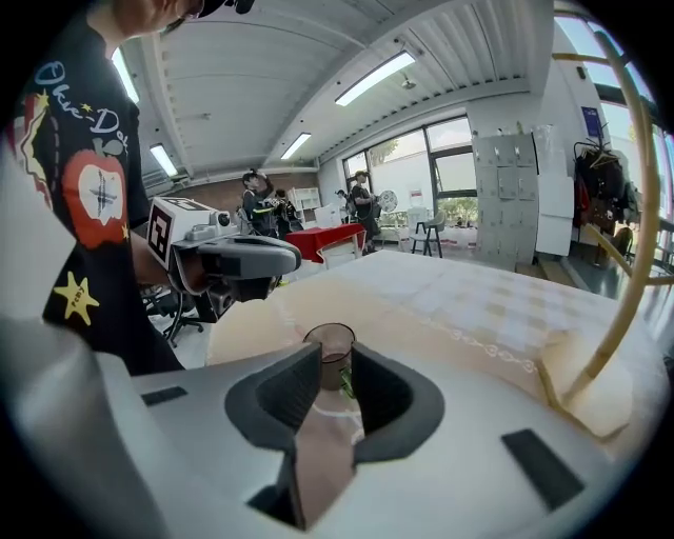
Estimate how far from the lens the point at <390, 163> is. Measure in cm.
331.7
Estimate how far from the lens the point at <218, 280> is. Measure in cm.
17.4
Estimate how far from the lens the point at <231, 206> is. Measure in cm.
367.7
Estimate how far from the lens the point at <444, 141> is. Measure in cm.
223.6
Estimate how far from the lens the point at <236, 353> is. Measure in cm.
21.2
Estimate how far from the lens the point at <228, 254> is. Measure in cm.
13.7
